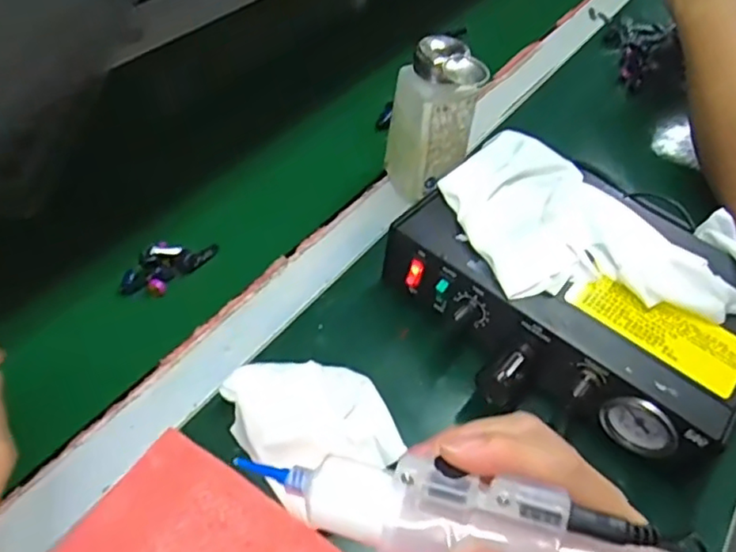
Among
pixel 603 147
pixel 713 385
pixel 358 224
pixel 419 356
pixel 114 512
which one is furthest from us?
pixel 603 147

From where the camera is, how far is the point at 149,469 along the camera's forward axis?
34.6 centimetres

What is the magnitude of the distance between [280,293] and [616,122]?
0.420m

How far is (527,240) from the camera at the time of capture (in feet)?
1.348

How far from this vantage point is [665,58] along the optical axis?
0.683 metres

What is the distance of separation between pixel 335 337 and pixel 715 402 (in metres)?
0.235

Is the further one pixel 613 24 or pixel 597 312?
pixel 613 24

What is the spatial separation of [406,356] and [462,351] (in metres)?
0.038

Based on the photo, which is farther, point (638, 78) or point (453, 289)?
point (638, 78)

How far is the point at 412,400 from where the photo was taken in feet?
1.336

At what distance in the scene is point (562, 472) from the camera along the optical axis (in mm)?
200

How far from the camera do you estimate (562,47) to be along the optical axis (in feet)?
2.332

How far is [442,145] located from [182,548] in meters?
0.329

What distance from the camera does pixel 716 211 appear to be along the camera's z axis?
480mm

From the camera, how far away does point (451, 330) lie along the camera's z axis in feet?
1.418

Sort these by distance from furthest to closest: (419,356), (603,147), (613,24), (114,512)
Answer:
(613,24), (603,147), (419,356), (114,512)

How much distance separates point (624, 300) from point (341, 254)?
20.1cm

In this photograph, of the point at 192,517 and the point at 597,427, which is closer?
the point at 192,517

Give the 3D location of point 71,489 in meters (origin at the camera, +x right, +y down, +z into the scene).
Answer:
(-0.166, 0.120, 0.352)

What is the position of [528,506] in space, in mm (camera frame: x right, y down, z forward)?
(49, 71, 192)

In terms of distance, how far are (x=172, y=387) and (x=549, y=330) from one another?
23.5cm

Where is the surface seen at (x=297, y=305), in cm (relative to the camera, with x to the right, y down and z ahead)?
(-5.0, 2.1, 44.7)

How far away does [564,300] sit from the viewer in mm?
400
